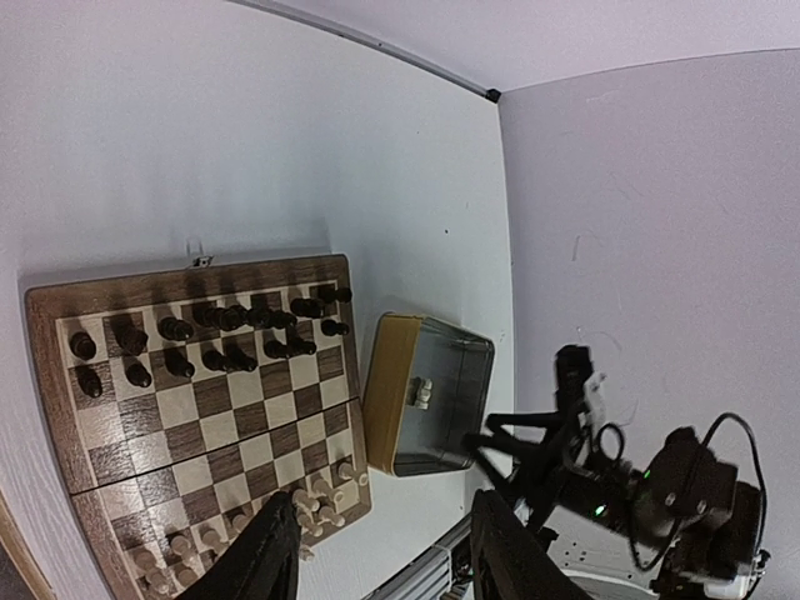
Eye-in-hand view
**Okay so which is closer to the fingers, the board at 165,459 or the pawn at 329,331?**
The board

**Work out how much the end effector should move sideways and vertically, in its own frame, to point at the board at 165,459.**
Left by 6.6 inches, down by 5.6 inches

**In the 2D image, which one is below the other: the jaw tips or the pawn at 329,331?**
The jaw tips

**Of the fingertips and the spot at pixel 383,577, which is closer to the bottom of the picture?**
The spot at pixel 383,577

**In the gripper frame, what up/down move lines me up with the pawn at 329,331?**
Down by 4.4 inches

